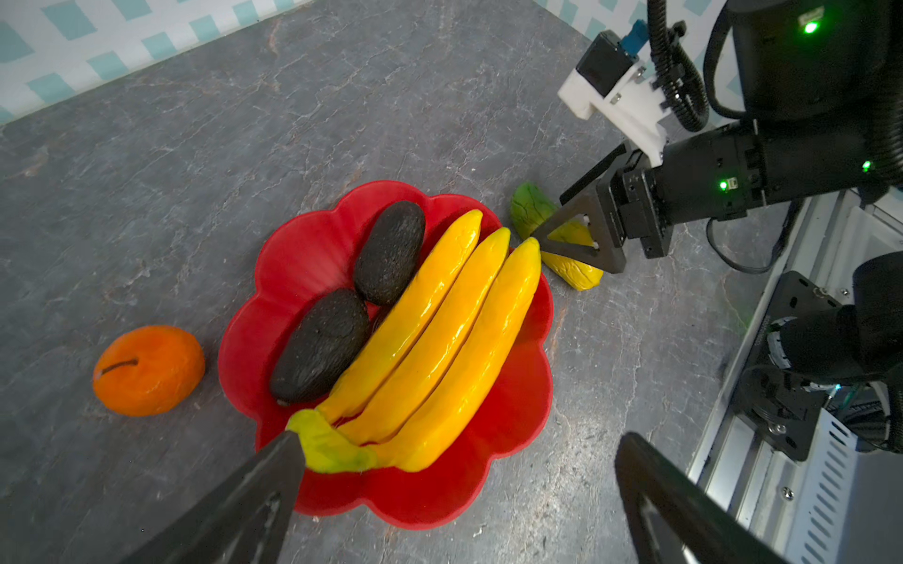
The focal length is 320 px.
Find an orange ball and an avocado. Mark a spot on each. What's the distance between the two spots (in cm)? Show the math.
Orange ball: pixel (148, 371), depth ≈ 22.4 cm
Avocado: pixel (327, 339), depth ≈ 23.8 cm
Gap across the image ≈ 12.3 cm
Depth gap = 23.8 - 22.4 = 1.4 cm
Distance = √(gap across the image² + depth gap²) = √(12.3² + 1.4²) = 12.4 cm
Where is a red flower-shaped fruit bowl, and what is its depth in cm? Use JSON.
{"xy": [305, 261], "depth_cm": 27.7}
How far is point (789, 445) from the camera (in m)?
0.295
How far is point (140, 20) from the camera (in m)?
0.385
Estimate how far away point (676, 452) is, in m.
0.287
